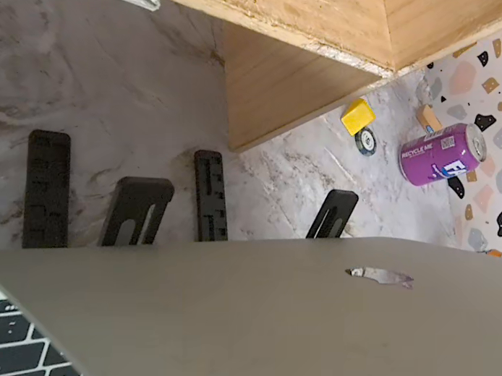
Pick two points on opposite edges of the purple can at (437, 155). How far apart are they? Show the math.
True size ≈ 11.8 cm
Endpoints: (401, 167), (483, 141)
Size in pixels = sqrt((483 - 401)^2 + (167 - 141)^2) = 86 px
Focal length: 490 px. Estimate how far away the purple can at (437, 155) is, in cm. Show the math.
Depth = focal length * true size / size in pixels = 490 * 11.8 / 86 = 67.2 cm
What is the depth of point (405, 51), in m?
0.365
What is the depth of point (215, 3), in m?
0.259
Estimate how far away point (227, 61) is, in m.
0.525
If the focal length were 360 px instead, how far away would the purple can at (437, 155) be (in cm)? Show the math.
Depth = focal length * true size / size in pixels = 360 * 11.8 / 86 = 49.4 cm
